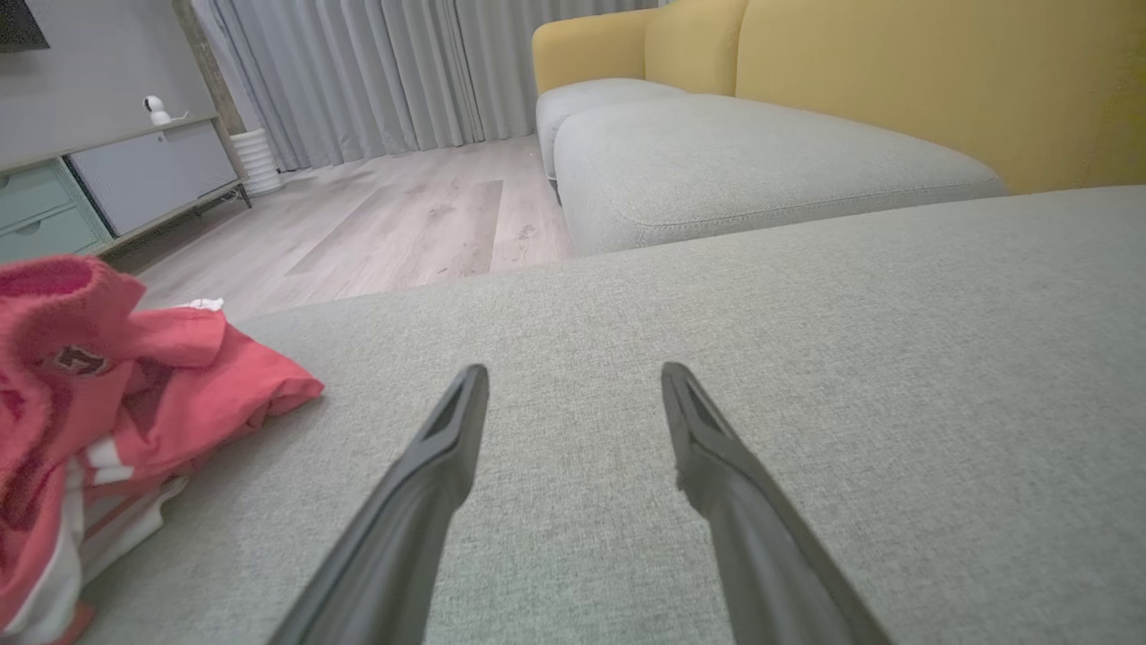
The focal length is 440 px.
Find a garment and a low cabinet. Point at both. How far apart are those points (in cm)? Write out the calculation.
Garment: pixel (117, 385), depth ≈ 16.8 cm
Low cabinet: pixel (98, 187), depth ≈ 150.2 cm
Offset across the image ≈ 165.6 cm
Depth offset = 150.2 − 16.8 = 133.4 cm
Total distance = √(offset across the image² + depth offset²) = √(165.6² + 133.4²) = 212.6 cm
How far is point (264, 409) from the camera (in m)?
0.225
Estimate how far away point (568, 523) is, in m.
0.160
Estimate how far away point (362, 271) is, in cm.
140.4
